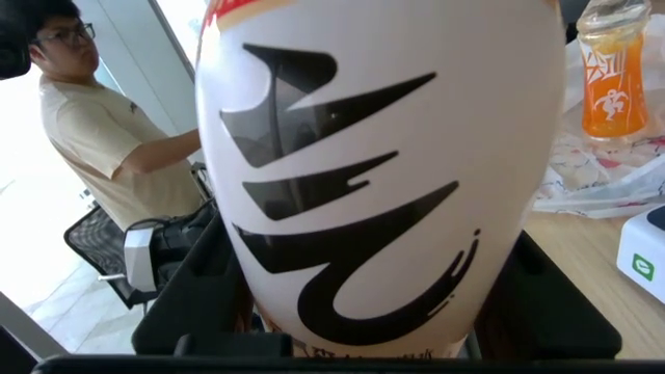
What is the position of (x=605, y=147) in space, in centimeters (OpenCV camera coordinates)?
(36.0, -5.4, 43.3)

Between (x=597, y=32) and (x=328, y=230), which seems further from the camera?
(x=597, y=32)

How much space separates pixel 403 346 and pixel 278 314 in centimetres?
2.9

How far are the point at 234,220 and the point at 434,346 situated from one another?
0.055 metres

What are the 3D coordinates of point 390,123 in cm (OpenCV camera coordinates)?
(0.9, -1.0, 5.1)

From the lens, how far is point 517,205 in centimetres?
6.2

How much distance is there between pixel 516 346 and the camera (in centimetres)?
7.1

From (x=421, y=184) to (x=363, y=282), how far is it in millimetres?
22

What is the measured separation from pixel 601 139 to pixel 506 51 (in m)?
0.508

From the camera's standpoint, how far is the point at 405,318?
0.229ft

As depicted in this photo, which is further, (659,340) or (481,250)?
(659,340)

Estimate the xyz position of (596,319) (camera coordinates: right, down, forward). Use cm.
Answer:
(5.5, 2.7, 6.9)

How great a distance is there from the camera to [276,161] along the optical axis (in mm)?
56

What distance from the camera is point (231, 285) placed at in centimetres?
7.7

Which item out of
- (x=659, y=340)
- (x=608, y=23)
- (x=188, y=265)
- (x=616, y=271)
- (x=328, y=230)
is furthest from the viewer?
(x=608, y=23)

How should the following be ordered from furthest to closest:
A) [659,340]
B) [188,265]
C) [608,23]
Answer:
[608,23]
[659,340]
[188,265]

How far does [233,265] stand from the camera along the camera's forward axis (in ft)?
0.270

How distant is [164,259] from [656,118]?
2.454ft

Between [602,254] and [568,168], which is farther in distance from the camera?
[568,168]

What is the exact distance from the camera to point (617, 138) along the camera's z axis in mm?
423

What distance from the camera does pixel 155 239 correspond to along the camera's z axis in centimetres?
57.4

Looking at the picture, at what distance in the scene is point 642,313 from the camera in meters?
0.255

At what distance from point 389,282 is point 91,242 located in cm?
181.3
